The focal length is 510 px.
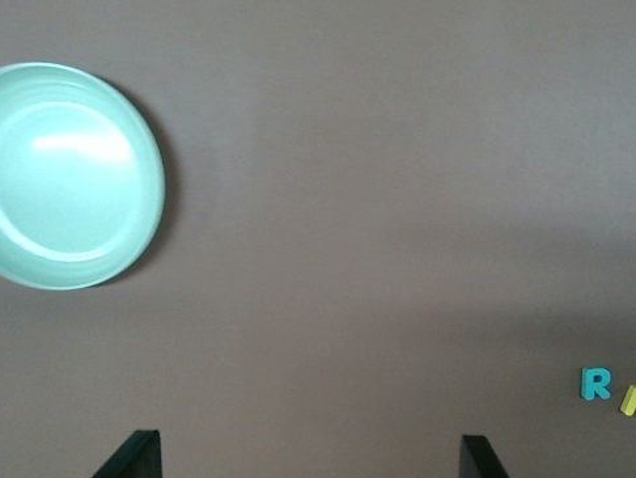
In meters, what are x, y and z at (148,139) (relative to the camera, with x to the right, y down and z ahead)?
(-0.148, -0.087, 0.457)

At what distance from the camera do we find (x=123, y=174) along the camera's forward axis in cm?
48.1

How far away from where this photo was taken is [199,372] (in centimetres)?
51.1

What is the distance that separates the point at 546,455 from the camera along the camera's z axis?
0.510 metres

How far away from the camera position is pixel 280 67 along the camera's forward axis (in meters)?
0.469

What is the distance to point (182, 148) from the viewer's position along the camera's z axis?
482 millimetres

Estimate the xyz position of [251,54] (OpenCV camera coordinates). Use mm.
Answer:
(-59, -166, 469)

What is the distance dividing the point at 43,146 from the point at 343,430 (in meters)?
0.398

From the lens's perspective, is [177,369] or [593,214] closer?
[593,214]

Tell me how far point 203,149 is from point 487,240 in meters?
0.282

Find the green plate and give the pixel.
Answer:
[49,177]

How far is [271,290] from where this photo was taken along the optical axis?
49.6cm

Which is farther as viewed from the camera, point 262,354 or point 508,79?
point 262,354

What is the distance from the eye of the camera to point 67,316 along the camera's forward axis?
19.99 inches

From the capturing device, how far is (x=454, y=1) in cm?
45.7

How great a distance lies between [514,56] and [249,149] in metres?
0.257

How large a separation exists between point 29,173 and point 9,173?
0.060ft
